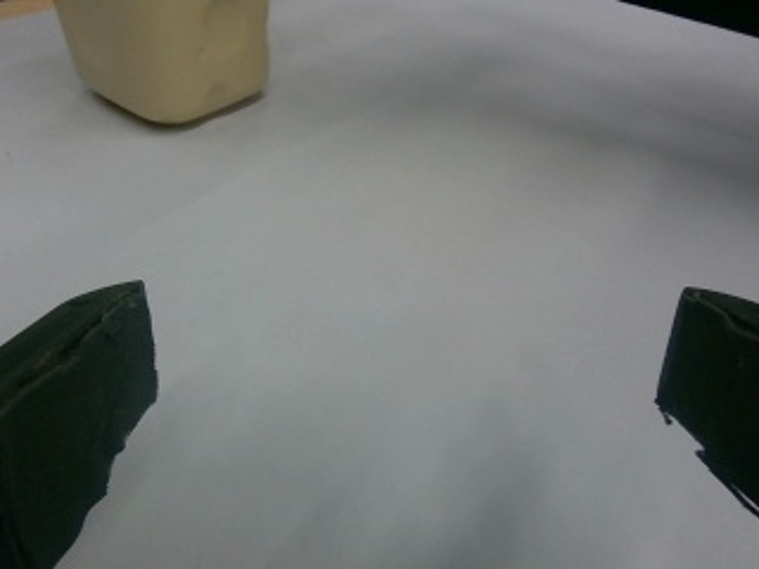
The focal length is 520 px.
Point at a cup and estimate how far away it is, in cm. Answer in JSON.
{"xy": [164, 53], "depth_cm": 23.0}
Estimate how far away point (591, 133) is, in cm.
30.5
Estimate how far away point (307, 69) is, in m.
0.331
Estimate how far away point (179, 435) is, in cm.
14.7
